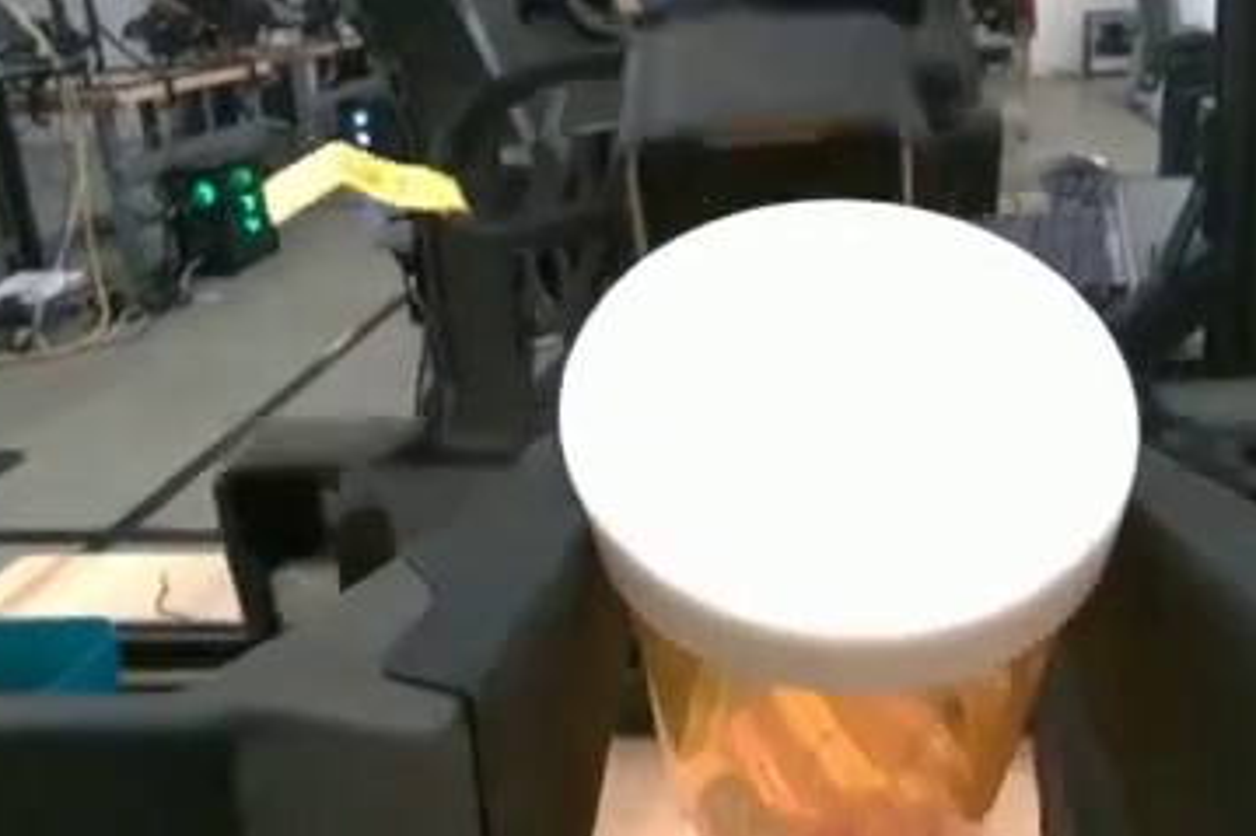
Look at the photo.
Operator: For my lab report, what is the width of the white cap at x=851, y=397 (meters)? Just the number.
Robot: 0.042
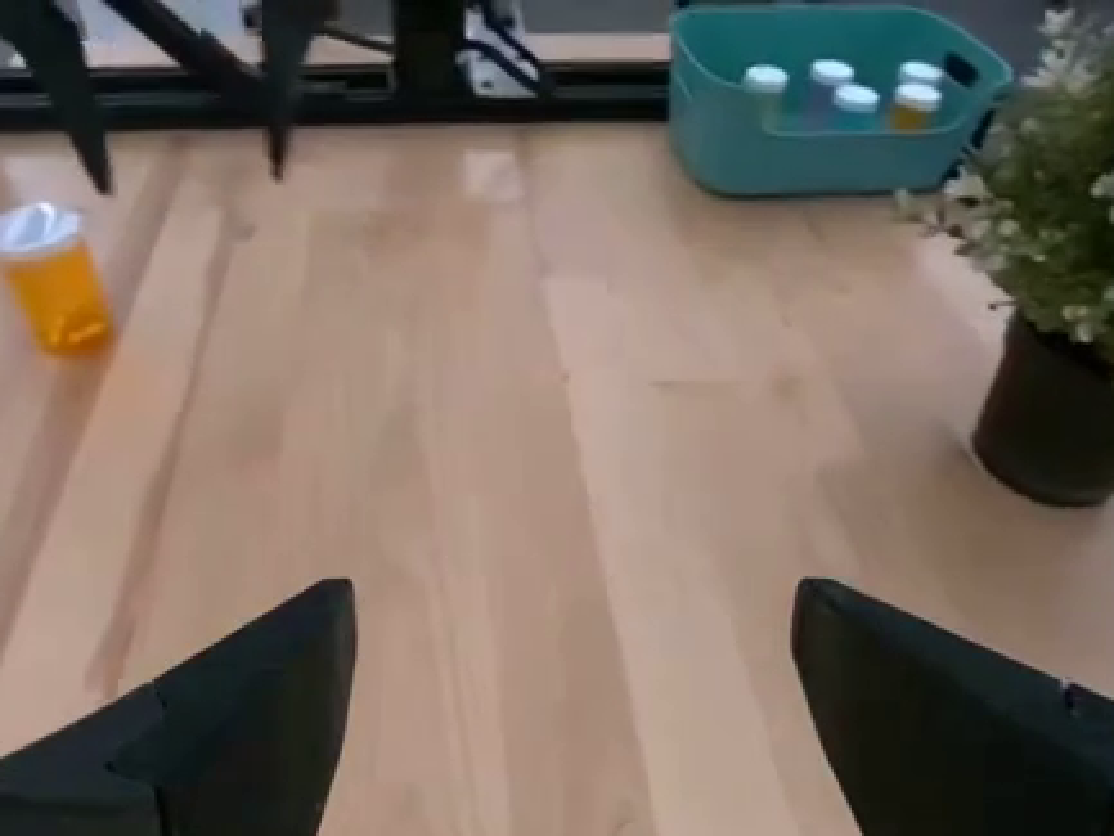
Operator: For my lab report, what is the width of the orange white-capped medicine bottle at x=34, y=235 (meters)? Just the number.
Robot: 0.041
